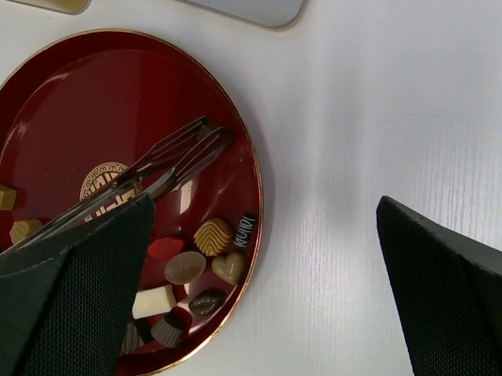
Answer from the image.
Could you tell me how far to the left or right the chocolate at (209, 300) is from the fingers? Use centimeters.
left 4.8
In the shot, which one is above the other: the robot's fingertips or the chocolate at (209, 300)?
the robot's fingertips
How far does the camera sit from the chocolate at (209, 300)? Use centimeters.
30.2
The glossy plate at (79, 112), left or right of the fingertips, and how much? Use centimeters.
left 18.1
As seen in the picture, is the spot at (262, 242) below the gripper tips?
yes
